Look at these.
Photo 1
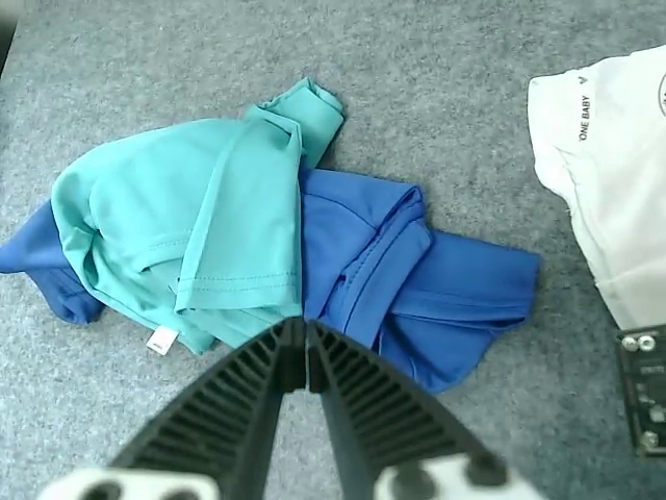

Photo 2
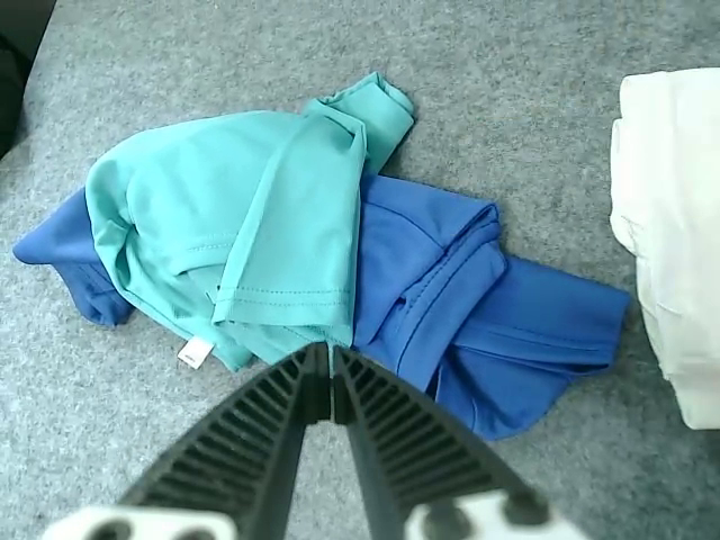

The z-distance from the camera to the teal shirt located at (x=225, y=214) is 27.6 cm.
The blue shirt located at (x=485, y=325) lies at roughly 24.5 cm from the camera.
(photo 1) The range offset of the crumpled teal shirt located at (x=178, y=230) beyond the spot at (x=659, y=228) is 6.0 cm.
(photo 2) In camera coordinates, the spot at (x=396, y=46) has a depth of 33.5 cm.
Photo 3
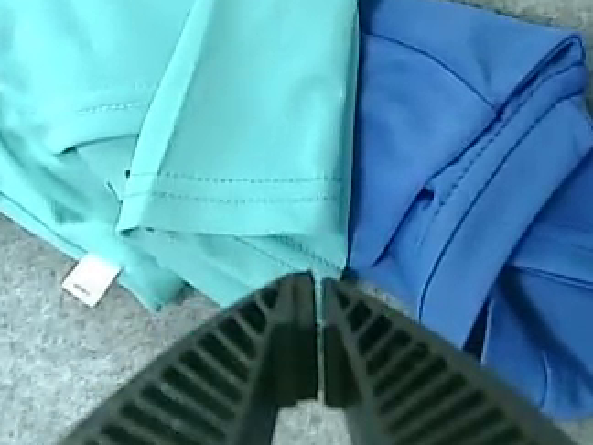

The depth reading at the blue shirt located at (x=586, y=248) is 23.7 cm.
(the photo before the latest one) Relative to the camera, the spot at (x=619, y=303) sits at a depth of 23.6 cm.
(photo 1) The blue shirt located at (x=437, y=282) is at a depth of 25.7 cm.
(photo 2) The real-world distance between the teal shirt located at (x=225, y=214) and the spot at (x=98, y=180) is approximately 8.7 cm.
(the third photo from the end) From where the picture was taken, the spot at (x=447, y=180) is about 28.6 cm away.
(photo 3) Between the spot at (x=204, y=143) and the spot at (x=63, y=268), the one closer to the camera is the spot at (x=204, y=143).
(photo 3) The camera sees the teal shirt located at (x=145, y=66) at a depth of 27.4 cm.
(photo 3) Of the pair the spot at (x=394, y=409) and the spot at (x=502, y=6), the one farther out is the spot at (x=502, y=6).
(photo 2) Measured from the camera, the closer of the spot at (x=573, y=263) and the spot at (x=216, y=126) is the spot at (x=573, y=263).
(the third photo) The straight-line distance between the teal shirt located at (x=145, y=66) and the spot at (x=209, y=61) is 2.5 cm.
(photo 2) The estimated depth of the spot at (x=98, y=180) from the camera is 30.0 cm.
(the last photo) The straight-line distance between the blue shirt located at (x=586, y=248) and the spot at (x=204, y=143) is 12.0 cm.
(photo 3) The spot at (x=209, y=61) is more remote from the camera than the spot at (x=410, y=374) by 15.8 cm.
